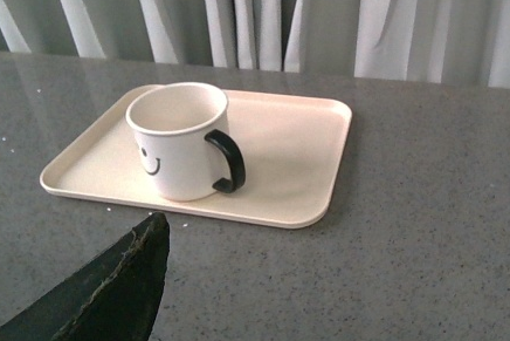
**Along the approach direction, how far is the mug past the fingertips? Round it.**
Approximately 35 centimetres.

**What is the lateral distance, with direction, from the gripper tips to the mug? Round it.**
17 centimetres to the left.

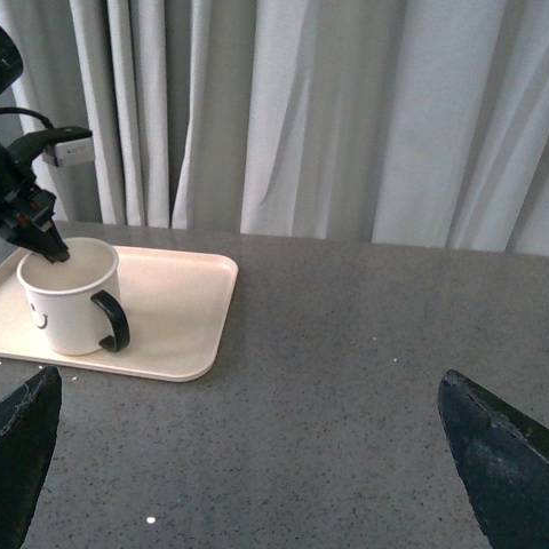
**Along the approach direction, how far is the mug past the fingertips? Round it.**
Approximately 28 centimetres.

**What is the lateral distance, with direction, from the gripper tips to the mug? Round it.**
14 centimetres to the left.

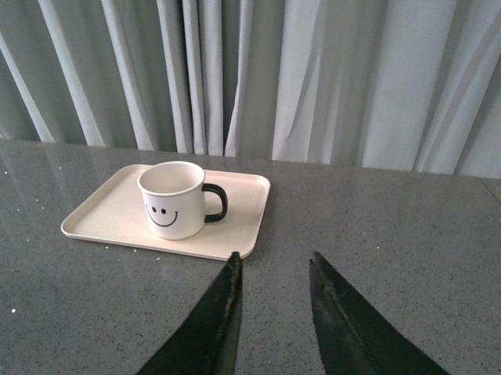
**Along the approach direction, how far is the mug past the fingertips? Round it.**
Approximately 28 centimetres.

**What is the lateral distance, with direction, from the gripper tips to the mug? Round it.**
12 centimetres to the left.

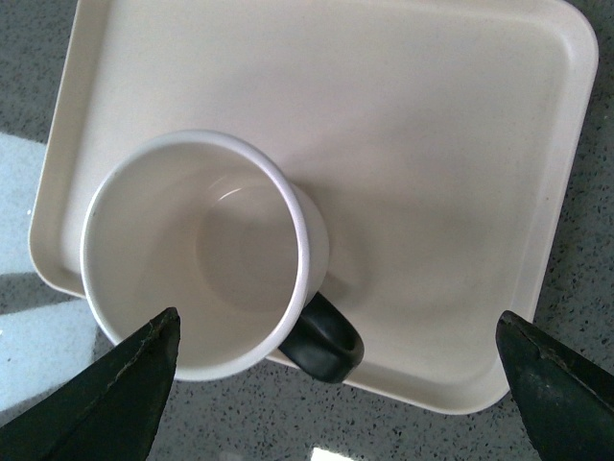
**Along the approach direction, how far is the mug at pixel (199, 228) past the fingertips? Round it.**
Approximately 13 centimetres.

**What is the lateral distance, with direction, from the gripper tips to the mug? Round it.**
7 centimetres to the left.

